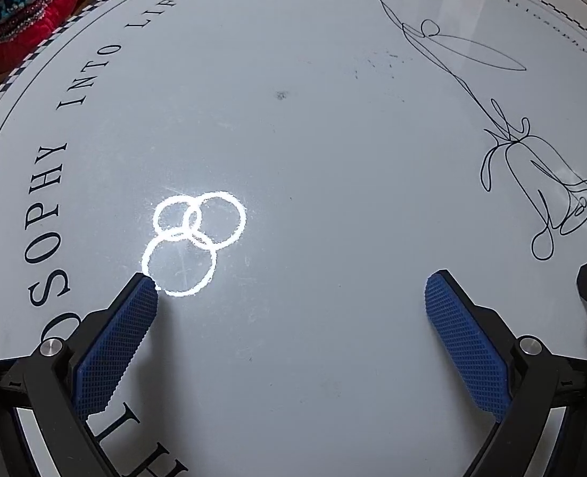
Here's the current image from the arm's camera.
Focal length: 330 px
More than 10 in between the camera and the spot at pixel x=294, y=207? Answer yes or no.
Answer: No.
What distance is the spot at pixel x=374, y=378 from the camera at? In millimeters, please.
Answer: 103 mm.
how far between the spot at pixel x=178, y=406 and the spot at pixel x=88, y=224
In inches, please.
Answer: 3.5 in.
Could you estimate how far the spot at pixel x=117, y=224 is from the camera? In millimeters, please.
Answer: 129 mm.
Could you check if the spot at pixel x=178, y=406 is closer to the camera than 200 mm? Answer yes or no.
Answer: Yes.
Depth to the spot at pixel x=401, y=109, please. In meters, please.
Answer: 0.161 m.
